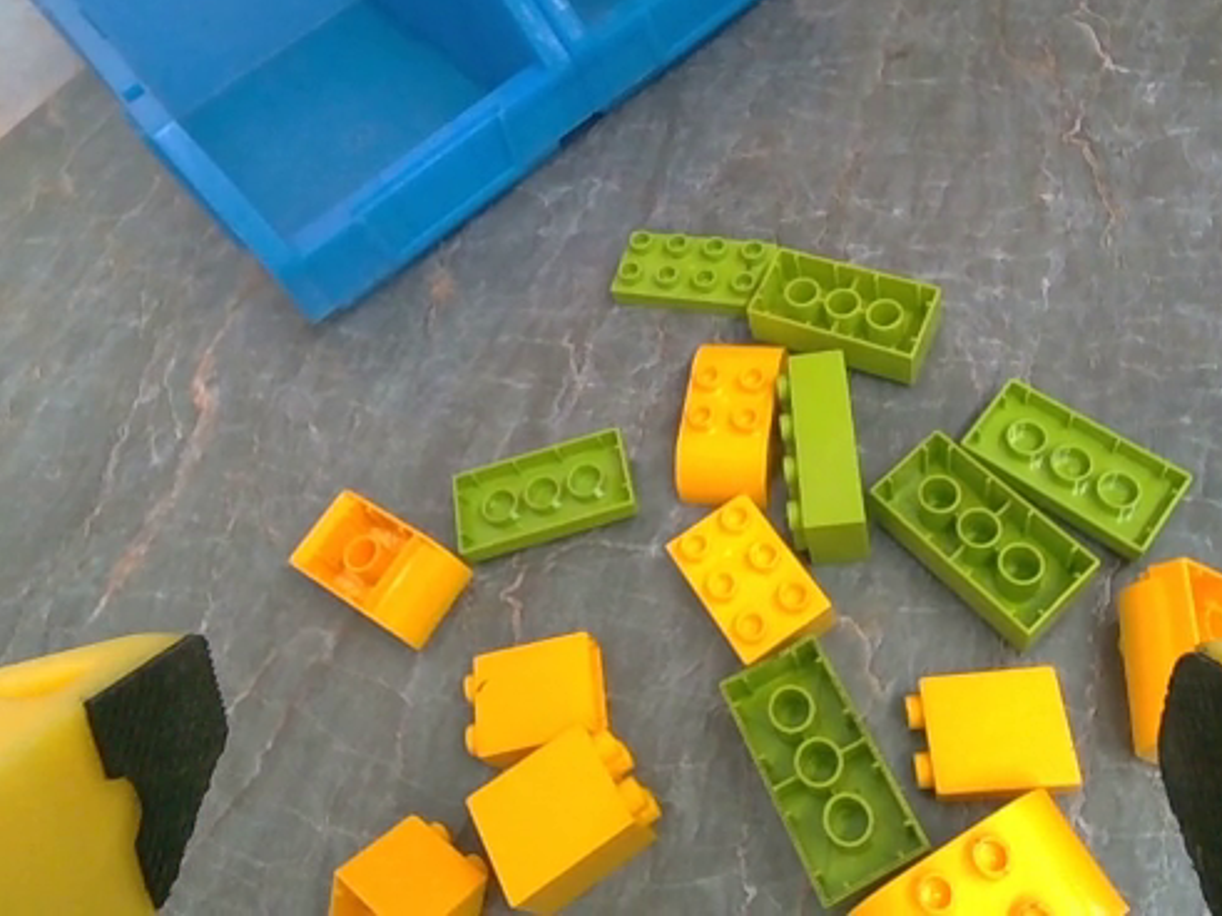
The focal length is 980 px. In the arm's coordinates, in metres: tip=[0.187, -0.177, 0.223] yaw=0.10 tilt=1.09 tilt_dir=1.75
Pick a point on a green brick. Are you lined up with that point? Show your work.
Green brick: pixel (844, 810)
Where the gripper would land if lowered vertically: (838, 912)
Gap right in the image ≈ 0.005 m
Gap up in the image ≈ 0.023 m
Image right, in the arm's axes = (cos(yaw), sin(yaw)) = (cos(0.10), sin(0.10)) = (0.995, 0.100)
Image up, in the arm's axes = (-sin(yaw), cos(yaw)) = (-0.100, 0.995)
Move = gap right · image right + gap up · image up = 0.005 · (0.995, 0.100) + 0.023 · (-0.100, 0.995) = (0.003, 0.023) m
Target = tip + move = (0.187, -0.177) + (0.003, 0.023) = (0.190, -0.154) m
Length of the move = √(0.003² + 0.023²) = 0.023 m
Lined up (within 0.02 m)? 0.023 ≥ 0.02, so no
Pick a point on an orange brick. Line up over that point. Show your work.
Orange brick: pixel (727, 416)
Where the gripper would land if lowered vertically: (838, 912)
Gap right in the image ≈ -0.022 m
Gap up in the image ≈ 0.149 m
Image right, in the arm's axes = (cos(yaw), sin(yaw)) = (cos(0.10), sin(0.10)) = (0.995, 0.100)
Image up, in the arm's axes = (-sin(yaw), cos(yaw)) = (-0.100, 0.995)
Move = gap right · image right + gap up · image up = -0.022 · (0.995, 0.100) + 0.149 · (-0.100, 0.995) = (-0.037, 0.146) m
Target = tip + move = (0.187, -0.177) + (-0.037, 0.146) = (0.150, -0.031) m
Length of the move = √((-0.037)² + 0.146²) = 0.151 m
Lined up already (within 0.02 m)? 0.151 ≥ 0.02, so no
